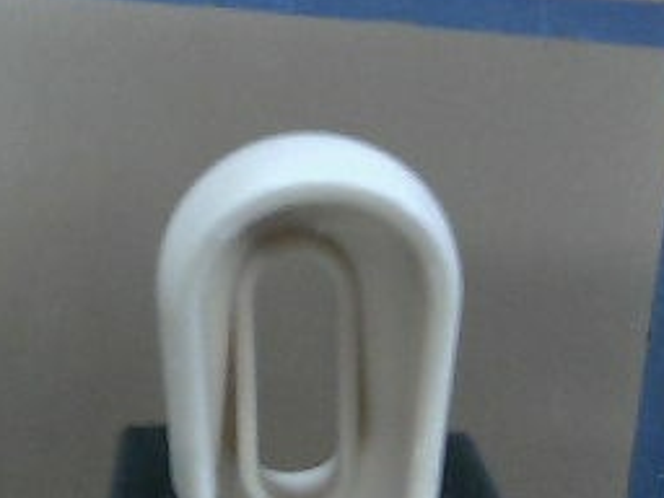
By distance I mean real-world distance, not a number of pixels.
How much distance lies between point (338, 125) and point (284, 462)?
7.4 centimetres

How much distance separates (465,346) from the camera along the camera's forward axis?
264 mm

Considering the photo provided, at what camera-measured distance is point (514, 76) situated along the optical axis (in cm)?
25.7

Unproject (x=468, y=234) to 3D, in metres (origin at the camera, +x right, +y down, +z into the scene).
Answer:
(0.029, -0.003, 0.261)

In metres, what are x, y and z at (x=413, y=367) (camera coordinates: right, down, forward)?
(0.009, 0.014, 0.142)

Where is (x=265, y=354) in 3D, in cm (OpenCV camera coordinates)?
(-1.4, 2.3, 25.8)

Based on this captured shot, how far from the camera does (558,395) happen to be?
0.267m

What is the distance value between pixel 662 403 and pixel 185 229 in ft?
0.543

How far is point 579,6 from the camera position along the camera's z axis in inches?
10.09

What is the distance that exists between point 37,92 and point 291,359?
0.258 feet

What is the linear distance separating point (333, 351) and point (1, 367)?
7.2 centimetres

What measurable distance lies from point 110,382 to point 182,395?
12.8 centimetres

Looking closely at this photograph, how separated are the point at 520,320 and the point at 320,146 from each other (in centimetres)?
13.4

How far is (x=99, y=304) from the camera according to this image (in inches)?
10.06

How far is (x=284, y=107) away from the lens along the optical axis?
0.254m

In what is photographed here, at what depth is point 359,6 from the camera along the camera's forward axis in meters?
0.252

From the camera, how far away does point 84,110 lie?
0.820 feet

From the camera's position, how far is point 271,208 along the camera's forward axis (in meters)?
0.133
